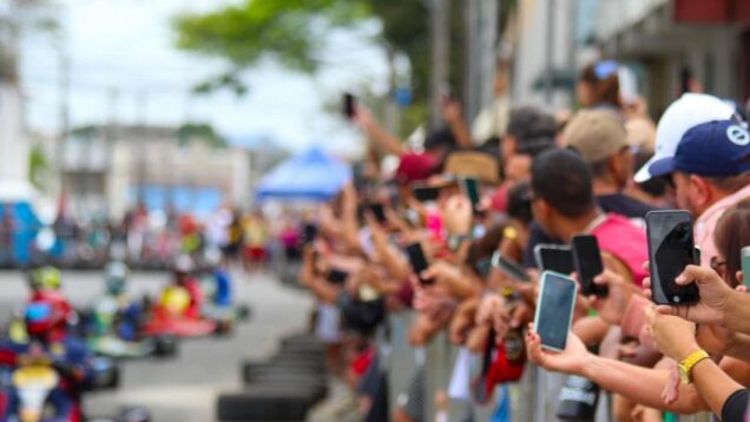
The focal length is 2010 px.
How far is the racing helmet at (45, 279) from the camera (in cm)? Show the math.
Endpoints: (29, 277), (62, 277)
True size ≈ 28.2 cm
Size in the image = 62 - 29 = 33 px
Distance from the camera = focal length * true size / size in the image = 2010 * 28.2 / 33 = 1717.6 cm
